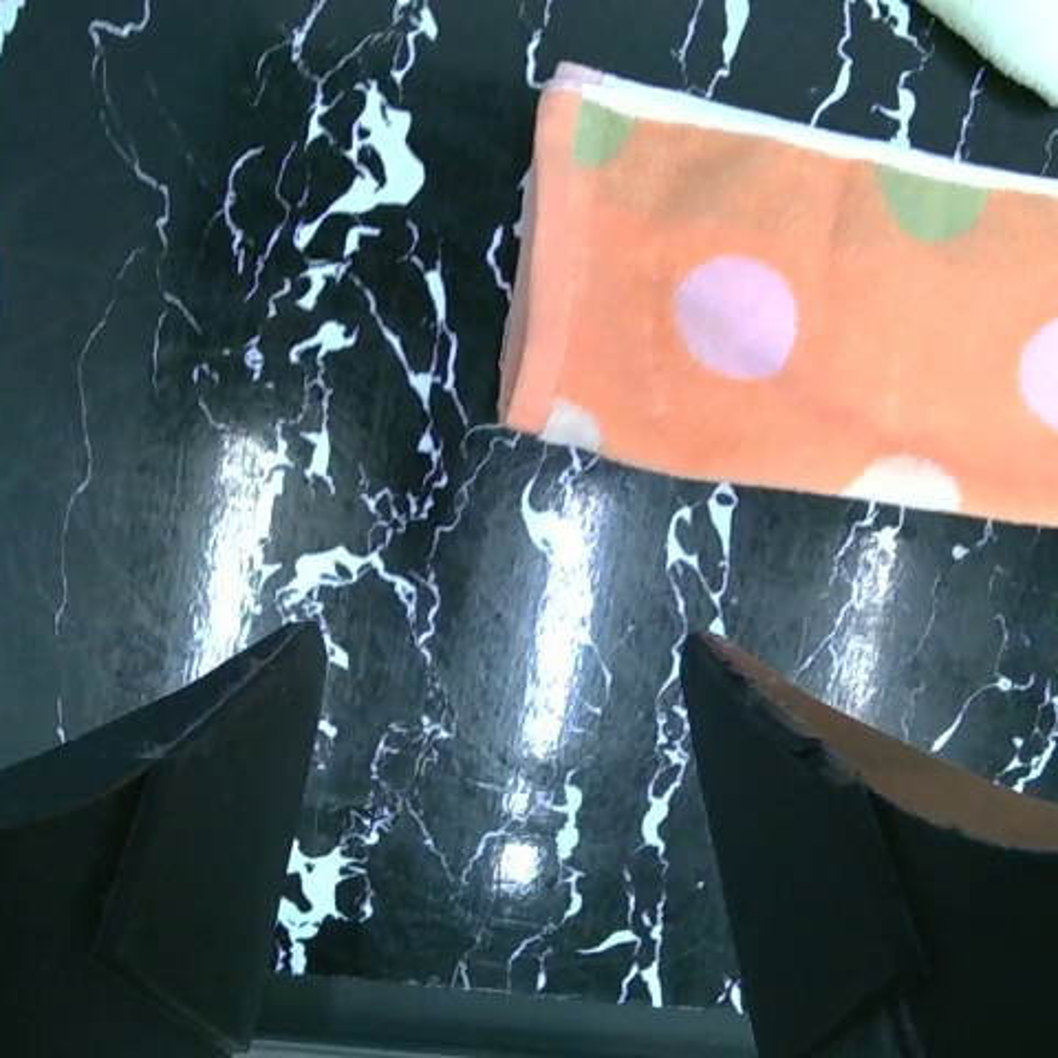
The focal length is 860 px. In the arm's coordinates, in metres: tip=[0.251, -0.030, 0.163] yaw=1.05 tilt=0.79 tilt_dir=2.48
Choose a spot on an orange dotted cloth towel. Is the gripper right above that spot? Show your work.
Orange dotted cloth towel: at (759, 298)
Where the gripper would land: (446, 553)
Offset right in the picture ~ 0.108 m
Offset up in the picture ~ 0.091 m
Picture right, in the arm's axes = (cos(yaw), sin(yaw)) = (cos(1.05), sin(1.05)) = (0.498, 0.867)
Picture up, in the arm's axes = (-sin(yaw), cos(yaw)) = (-0.867, 0.498)
Move = offset right * picture right + offset up * picture up = 0.108 * (0.498, 0.867) + 0.091 * (-0.867, 0.498) = (-0.025, 0.139) m
New position = tip + move = (0.251, -0.030) + (-0.025, 0.139) = (0.226, 0.109) m
Distance to move = sqrt((-0.025)**2 + 0.139**2) = 0.141 m
Lined up (within 0.02 m)? 0.141 >= 0.02, so no
